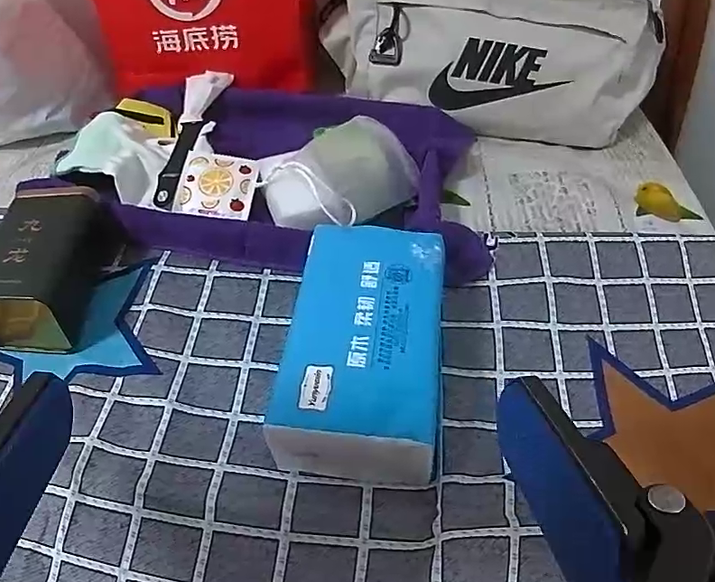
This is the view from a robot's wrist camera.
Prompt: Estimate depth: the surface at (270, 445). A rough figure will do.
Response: Approximately 29 centimetres.

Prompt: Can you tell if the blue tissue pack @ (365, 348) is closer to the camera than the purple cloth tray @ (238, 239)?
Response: Yes.

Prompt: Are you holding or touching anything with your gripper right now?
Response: No, my gripper is open and isn't holding anything.

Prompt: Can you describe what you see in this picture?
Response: A blue pack of tissues lies on a grey checked cloth between the open gripper's fingers, with a dark box to the left and a purple cloth holder of small items, a red bag and a Nike bag behind it.

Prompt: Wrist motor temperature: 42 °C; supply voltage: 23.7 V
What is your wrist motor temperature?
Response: My wrist motor temperature is 42 °C.

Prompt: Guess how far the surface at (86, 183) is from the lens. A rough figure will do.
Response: Approximately 45 centimetres.

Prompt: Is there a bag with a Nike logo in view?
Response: Yes, there is.

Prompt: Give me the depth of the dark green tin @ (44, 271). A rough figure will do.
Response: Approximately 34 centimetres.

